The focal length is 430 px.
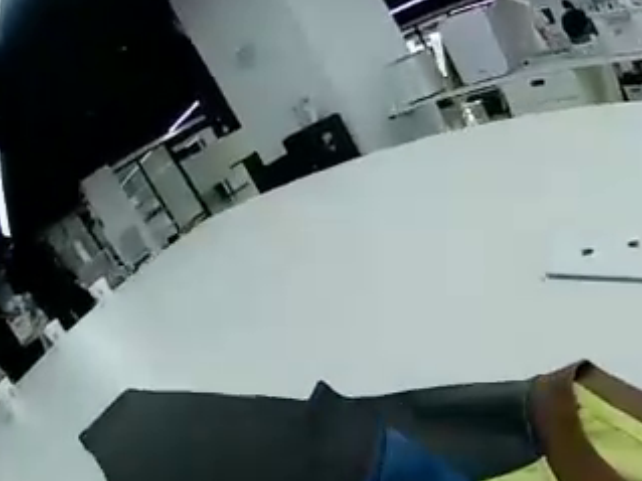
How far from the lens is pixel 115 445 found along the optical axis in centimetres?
32.1

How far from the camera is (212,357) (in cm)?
38.6

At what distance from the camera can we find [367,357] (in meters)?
0.262

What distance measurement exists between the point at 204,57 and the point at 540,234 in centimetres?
317.8

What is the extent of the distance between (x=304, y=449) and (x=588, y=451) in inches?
5.66

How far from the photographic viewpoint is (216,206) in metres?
5.371

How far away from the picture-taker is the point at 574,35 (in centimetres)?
445.1

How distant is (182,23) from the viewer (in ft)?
9.493

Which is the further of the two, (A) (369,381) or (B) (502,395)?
(A) (369,381)

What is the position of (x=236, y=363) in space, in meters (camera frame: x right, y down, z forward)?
(-0.073, 0.103, 0.348)

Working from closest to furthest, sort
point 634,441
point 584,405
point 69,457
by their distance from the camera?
point 634,441
point 584,405
point 69,457

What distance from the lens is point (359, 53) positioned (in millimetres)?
2566

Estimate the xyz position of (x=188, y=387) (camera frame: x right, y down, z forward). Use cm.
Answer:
(-12.2, 12.8, 35.4)

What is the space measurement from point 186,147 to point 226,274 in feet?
17.301

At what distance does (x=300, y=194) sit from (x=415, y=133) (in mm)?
1906

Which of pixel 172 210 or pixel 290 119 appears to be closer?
pixel 290 119

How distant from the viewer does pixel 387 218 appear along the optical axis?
0.516 meters

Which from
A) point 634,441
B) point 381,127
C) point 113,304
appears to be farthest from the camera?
point 381,127

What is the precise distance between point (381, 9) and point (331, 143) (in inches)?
49.26

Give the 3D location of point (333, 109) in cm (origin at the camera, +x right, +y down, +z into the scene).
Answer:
(6.4, -80.6, 250.3)

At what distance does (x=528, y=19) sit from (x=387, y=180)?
317.0 centimetres

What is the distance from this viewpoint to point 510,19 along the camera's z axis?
2850 mm
